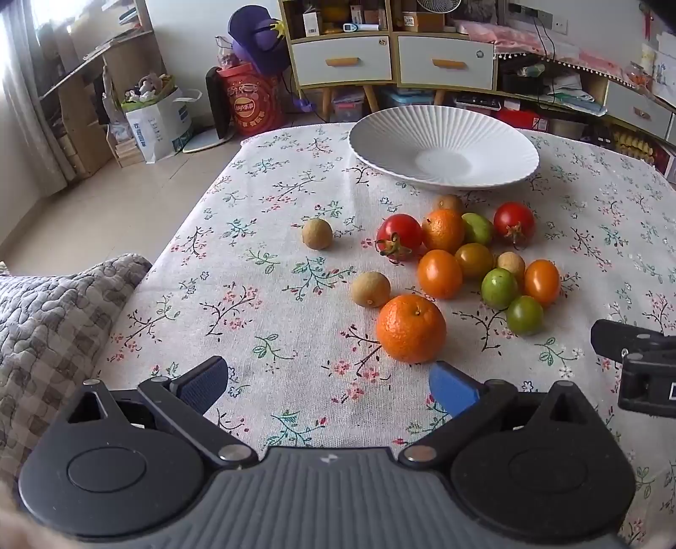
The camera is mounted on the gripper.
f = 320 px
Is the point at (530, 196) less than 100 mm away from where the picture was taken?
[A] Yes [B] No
[B]

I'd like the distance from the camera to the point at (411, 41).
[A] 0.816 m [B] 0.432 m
[A]

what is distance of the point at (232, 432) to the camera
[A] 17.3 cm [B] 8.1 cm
[A]

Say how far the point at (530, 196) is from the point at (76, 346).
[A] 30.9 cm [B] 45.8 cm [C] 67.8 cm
[B]

